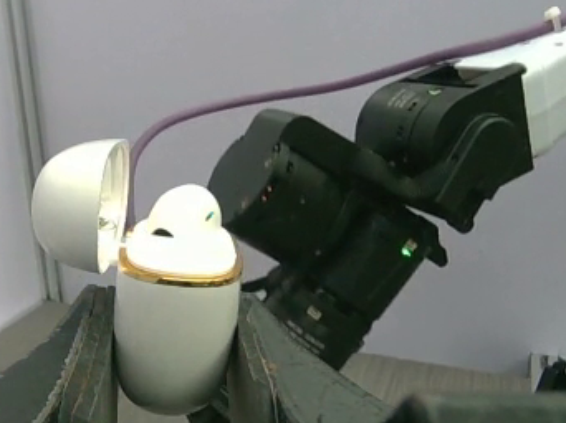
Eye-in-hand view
Input: distance from camera to pixel x=330, y=154?
Output: 316 mm
Input: distance from camera to the white charging case at pixel x=177, y=321?
Output: 105 mm
Input: distance from camera to pixel x=57, y=344?
Output: 102 mm
Input: distance from camera to pixel x=35, y=55?
Output: 944 mm
Input: distance from camera to pixel x=63, y=175?
Output: 126 mm
Input: distance from camera to pixel x=158, y=45?
Output: 877 mm
Input: What is the Euclidean distance between the white charging case at pixel x=177, y=321 and pixel x=158, y=45?
Output: 824 mm
Input: How far off is pixel x=546, y=323 from whoever took this picture?
Output: 820 mm
